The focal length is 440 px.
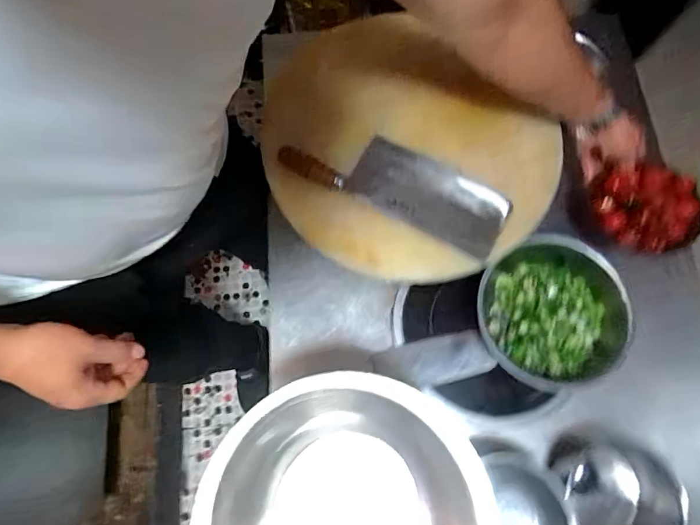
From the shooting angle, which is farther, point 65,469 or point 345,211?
point 65,469

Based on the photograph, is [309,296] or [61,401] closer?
[61,401]

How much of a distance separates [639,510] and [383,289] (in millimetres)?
494

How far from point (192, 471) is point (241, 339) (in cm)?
44.8

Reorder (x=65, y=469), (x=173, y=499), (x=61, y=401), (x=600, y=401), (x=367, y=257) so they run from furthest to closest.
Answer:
(x=173, y=499) → (x=65, y=469) → (x=600, y=401) → (x=367, y=257) → (x=61, y=401)

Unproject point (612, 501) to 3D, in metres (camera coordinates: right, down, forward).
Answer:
(0.402, 0.366, 0.672)

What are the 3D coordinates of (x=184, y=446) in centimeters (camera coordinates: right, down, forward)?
(-55.1, 61.1, 145.7)

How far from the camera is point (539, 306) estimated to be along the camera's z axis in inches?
27.69

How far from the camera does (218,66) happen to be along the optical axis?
0.374 meters

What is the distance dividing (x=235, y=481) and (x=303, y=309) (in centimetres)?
33.3

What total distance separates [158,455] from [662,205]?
1.544m

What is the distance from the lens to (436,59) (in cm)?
73.4

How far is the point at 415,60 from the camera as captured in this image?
76.0 cm

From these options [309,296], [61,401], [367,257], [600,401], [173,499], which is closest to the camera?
[61,401]

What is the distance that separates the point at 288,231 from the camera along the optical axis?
753 millimetres

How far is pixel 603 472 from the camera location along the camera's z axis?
693 millimetres

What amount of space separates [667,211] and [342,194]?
20.20 inches

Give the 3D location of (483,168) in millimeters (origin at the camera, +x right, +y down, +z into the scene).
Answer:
(204, -144, 670)

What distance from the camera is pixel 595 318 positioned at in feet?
2.379

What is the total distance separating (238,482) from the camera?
0.431m

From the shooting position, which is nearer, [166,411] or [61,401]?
[61,401]

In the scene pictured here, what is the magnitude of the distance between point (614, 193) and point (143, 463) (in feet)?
5.049

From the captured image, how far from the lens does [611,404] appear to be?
86.7 centimetres
